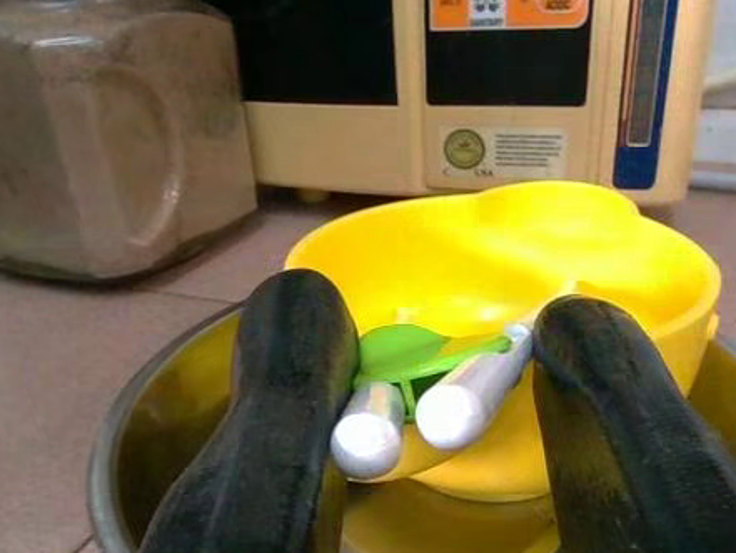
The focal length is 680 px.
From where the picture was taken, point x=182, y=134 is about 29.8 cm away.
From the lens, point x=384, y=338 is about 11.1 cm away.
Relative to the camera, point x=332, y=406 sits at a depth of 7.7 cm.
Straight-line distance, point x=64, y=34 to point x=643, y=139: 23.7 cm.
